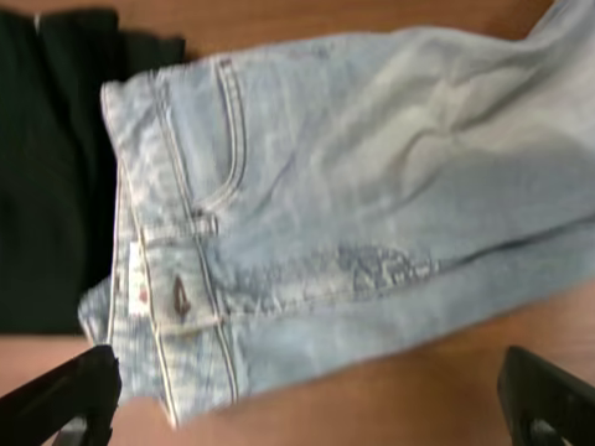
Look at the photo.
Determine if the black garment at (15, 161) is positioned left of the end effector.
Yes
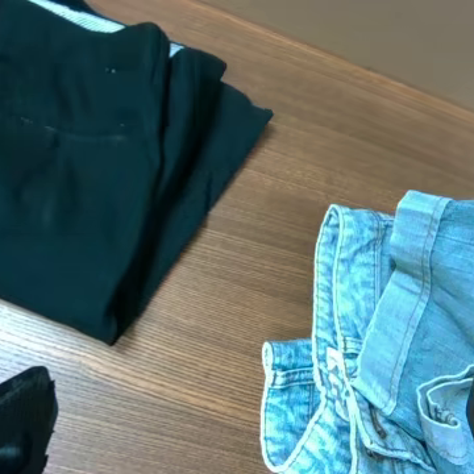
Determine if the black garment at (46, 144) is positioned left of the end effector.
Yes
